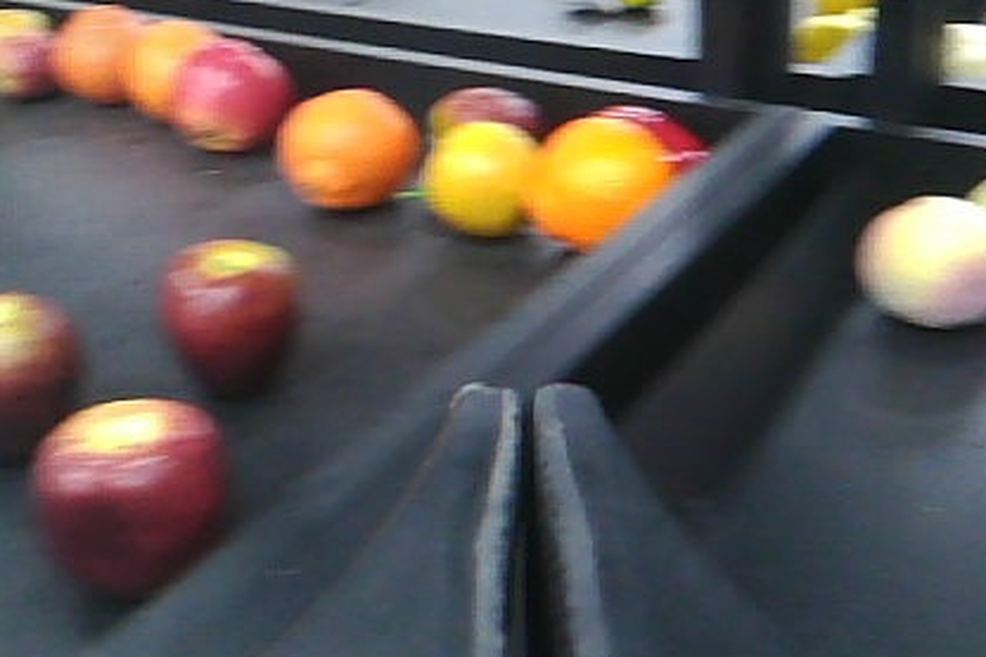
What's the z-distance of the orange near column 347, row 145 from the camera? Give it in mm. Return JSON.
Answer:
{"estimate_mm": 862}
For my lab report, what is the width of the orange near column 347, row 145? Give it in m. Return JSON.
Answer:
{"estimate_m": 0.109}
